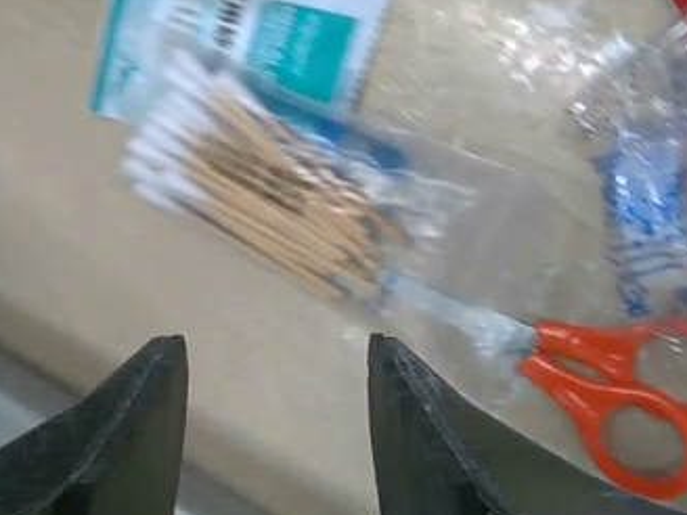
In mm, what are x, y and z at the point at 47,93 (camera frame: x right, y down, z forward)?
(-106, -59, 288)

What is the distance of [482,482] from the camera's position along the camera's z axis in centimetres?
8.1

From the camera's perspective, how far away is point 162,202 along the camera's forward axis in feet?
0.858

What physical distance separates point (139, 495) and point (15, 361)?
0.709 feet

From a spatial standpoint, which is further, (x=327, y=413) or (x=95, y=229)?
(x=95, y=229)

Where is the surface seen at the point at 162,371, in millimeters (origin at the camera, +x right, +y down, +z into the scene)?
(-27, 17, 120)

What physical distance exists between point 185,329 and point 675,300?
0.476 feet

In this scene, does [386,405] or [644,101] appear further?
[644,101]

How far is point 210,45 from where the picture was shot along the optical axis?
0.251 m

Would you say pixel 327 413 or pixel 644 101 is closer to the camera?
pixel 644 101

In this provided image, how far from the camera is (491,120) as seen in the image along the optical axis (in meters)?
0.217

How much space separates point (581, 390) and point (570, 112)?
6.8 cm

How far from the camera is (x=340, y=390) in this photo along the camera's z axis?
0.771 feet

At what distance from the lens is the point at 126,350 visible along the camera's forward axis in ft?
0.885

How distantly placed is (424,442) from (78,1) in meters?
0.241

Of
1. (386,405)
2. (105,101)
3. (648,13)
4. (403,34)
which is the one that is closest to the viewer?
(386,405)

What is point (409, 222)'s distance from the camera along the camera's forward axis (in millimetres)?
227

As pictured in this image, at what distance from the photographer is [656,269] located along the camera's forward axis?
17.5 cm

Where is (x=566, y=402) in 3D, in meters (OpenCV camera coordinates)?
(0.054, 0.035, 0.205)

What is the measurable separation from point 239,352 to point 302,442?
0.033 m

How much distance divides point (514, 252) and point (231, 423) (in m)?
0.101

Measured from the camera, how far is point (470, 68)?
0.721ft

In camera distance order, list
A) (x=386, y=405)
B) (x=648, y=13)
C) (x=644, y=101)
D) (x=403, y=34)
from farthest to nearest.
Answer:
1. (x=403, y=34)
2. (x=648, y=13)
3. (x=644, y=101)
4. (x=386, y=405)
